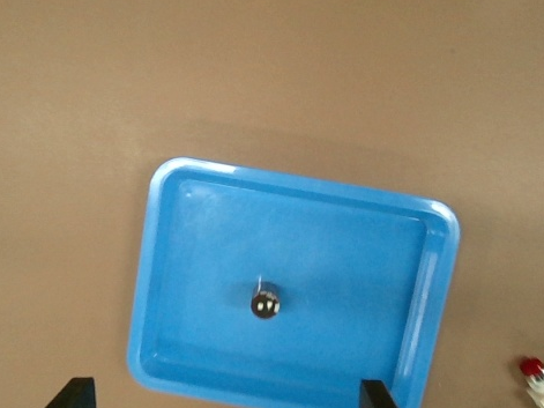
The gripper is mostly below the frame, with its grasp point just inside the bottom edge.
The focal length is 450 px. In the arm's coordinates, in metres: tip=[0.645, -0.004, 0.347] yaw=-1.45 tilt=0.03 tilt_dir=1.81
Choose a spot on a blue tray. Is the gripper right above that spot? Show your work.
Blue tray: at (358, 259)
Going straight down, the gripper lands at: (255, 261)
Error right in the picture ≈ 0.117 m
Error up in the picture ≈ 0.001 m
Picture right, in the arm's axes = (cos(yaw), sin(yaw)) = (cos(-1.45), sin(-1.45)) = (0.121, -0.993)
Picture up, in the arm's axes = (-sin(yaw), cos(yaw)) = (0.993, 0.121)
Move = error right × picture right + error up × picture up = 0.117 × (0.121, -0.993) + 0.001 × (0.993, 0.121) = (0.015, -0.116) m
Goal = tip + move = (0.645, -0.004) + (0.015, -0.116) = (0.660, -0.120) m
Length of the move = √(0.015² + (-0.116)²) = 0.117 m
Lined up (within 0.02 m)? 0.117 ≥ 0.02, so no
